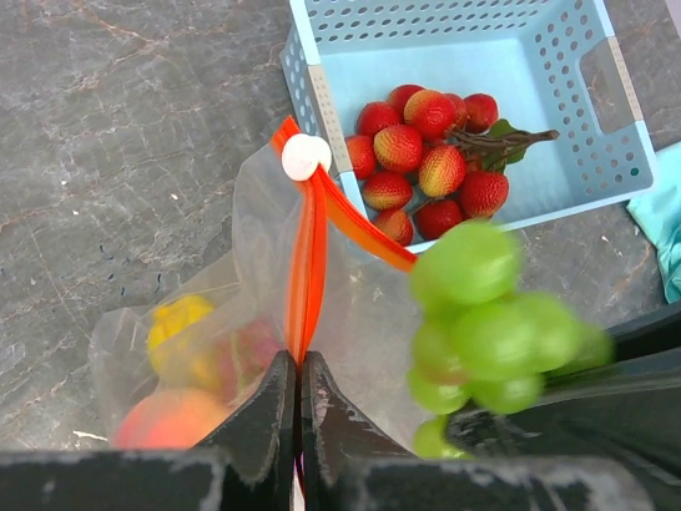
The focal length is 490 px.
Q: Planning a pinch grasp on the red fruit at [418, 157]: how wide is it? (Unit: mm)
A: Around 38 millimeters across.
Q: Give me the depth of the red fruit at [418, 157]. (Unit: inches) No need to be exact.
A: Looks like 15 inches.
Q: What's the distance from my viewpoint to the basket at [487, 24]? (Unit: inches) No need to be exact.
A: Estimated at 18 inches.
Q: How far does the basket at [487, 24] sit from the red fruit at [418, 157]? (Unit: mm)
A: approx 188 millimeters
